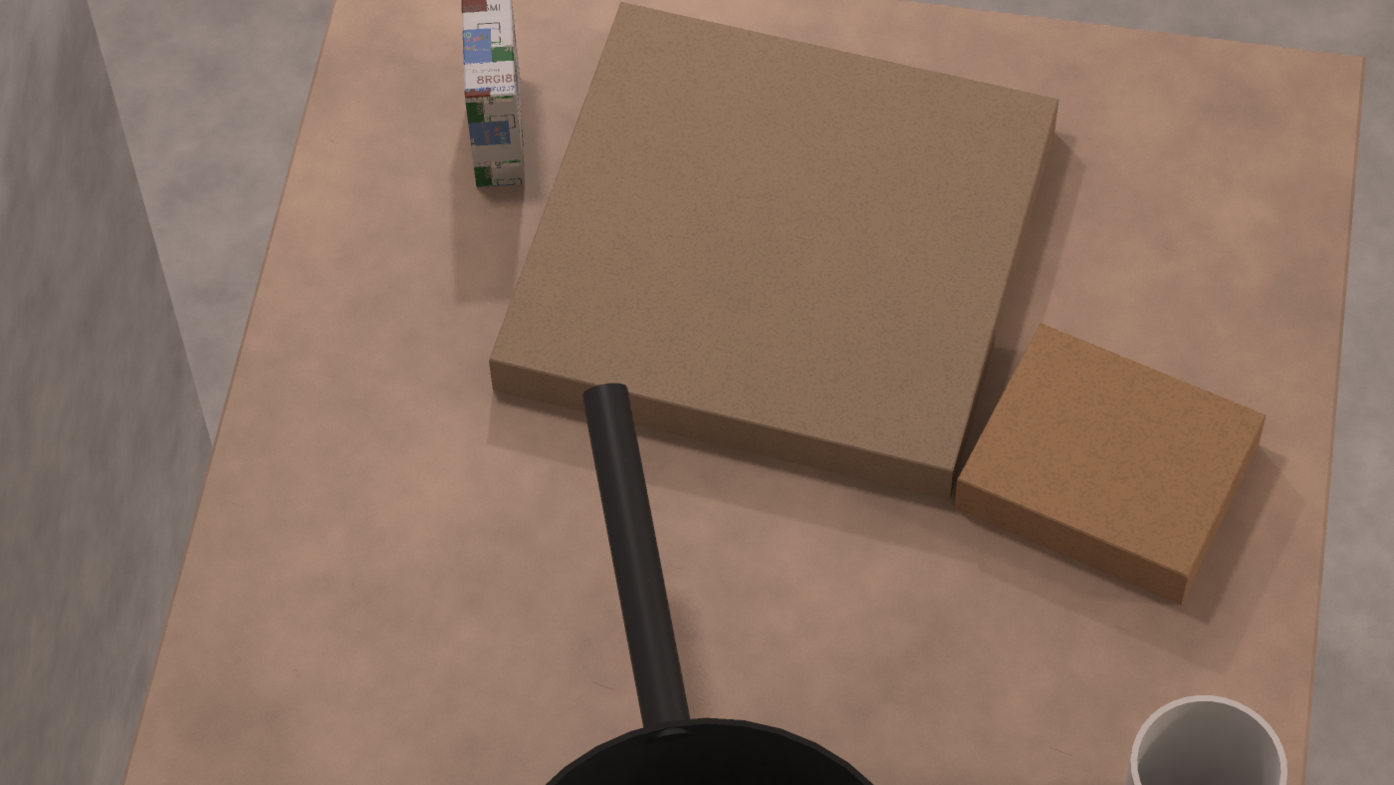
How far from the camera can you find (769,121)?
6.022 ft

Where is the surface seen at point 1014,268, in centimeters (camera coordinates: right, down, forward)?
(16.7, -6.5, 181.0)

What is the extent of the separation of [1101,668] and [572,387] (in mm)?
304

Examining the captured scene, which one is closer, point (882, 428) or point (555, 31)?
point (882, 428)

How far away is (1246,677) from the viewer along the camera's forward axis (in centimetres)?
170.1

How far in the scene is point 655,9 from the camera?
1.88 meters

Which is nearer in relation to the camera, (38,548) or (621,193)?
(621,193)

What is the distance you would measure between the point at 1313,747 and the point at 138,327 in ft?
2.93

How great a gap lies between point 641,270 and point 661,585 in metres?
0.25

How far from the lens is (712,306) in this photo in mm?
1777

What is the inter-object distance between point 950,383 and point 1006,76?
0.718ft

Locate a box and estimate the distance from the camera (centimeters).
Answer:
[780,248], 179.5 centimeters

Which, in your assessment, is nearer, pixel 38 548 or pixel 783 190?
pixel 783 190

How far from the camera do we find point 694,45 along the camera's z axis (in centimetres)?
186.1

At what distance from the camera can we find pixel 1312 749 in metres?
2.49

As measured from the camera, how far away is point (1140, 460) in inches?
68.02

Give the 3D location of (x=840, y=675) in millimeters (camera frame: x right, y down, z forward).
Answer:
(71, 140, 1705)

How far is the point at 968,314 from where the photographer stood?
1.77 m
